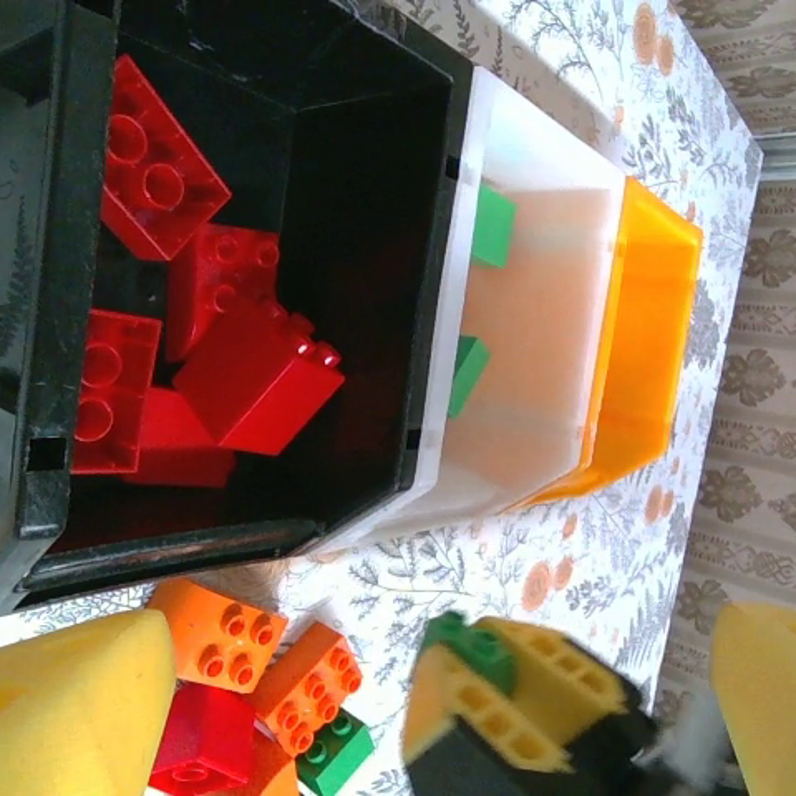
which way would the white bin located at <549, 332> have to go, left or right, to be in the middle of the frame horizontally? left
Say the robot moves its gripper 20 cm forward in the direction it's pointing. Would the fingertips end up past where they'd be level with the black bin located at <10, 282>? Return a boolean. True
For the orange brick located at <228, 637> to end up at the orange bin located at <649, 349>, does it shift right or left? right
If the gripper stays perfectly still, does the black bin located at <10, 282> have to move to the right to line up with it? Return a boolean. True
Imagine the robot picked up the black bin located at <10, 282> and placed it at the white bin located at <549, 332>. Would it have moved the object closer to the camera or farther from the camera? farther
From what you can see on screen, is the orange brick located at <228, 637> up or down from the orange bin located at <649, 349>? down
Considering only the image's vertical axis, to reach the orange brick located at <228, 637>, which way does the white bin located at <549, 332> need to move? down
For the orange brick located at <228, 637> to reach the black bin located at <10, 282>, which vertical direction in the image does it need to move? up
